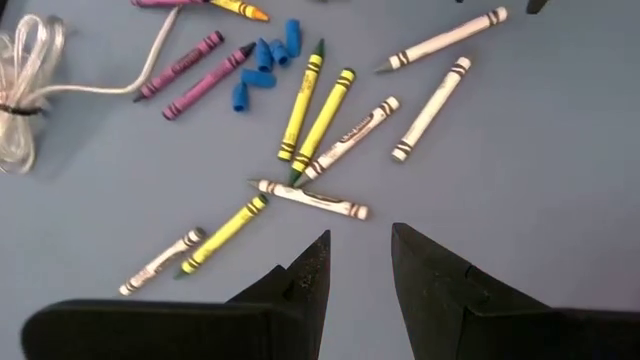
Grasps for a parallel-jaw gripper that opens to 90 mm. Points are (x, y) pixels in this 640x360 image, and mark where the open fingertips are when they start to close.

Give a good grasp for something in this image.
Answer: [[229, 112], [307, 20]]

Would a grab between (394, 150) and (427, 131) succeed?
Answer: No

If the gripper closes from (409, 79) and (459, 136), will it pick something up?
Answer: Yes

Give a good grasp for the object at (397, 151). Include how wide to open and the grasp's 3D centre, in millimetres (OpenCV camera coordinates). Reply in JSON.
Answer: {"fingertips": [[410, 100], [451, 124]], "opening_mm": 31, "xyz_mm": [71, -47, 214]}

